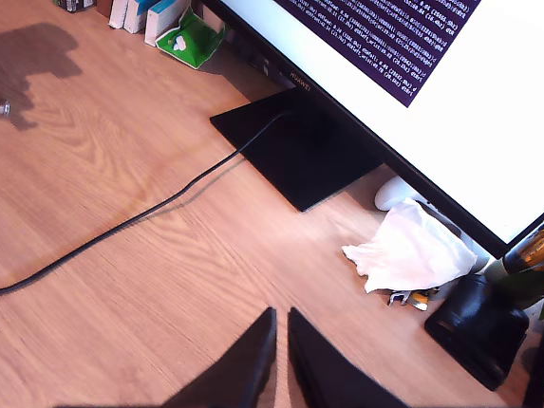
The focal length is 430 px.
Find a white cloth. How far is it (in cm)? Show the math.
Pixel: (413, 253)
Edge pixels: (366, 291), (445, 228)
Size in pixels = sqrt((445 - 366)**2 + (291 - 228)**2) = 101 px
Real size ~ 11.1 cm
Distance from the camera = focal length * real size / size in pixels = 430 * 11.1 / 101 = 47.3 cm
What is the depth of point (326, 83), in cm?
47.1
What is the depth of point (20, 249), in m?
0.398
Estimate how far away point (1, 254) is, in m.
0.390
